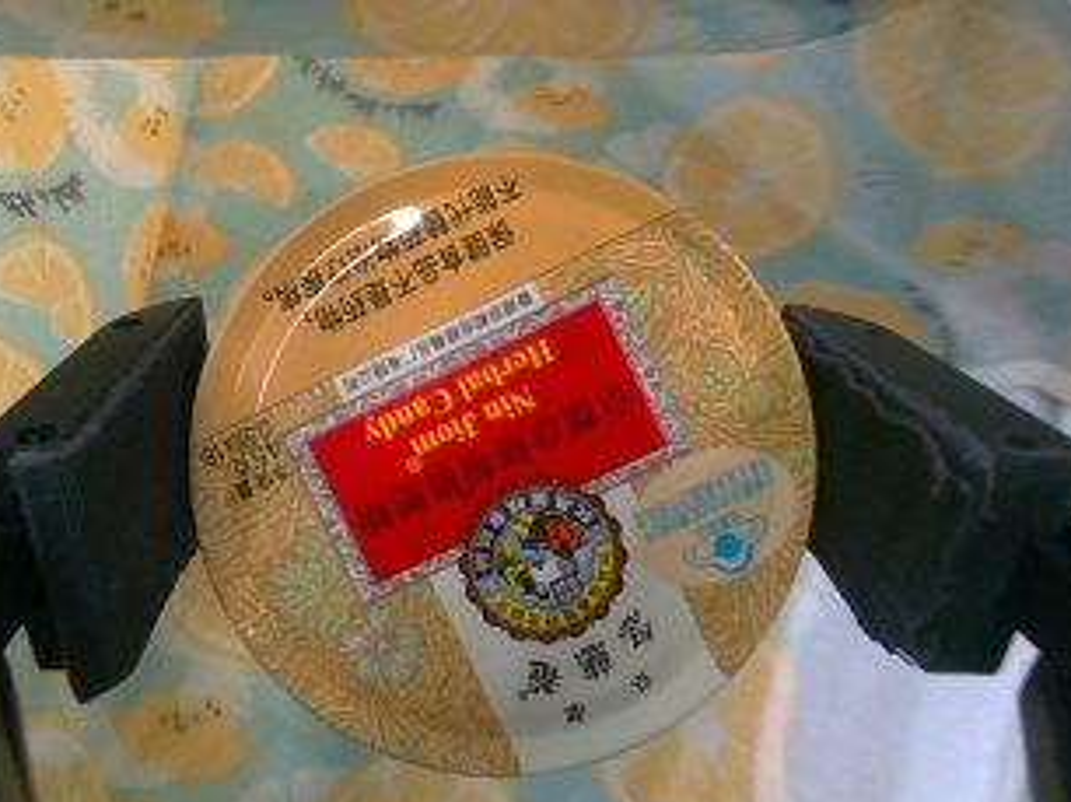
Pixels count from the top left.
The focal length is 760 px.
To grasp the round yellow candy tin, the gripper must open about 65 millimetres.
The range from the camera to the round yellow candy tin is 78 millimetres.
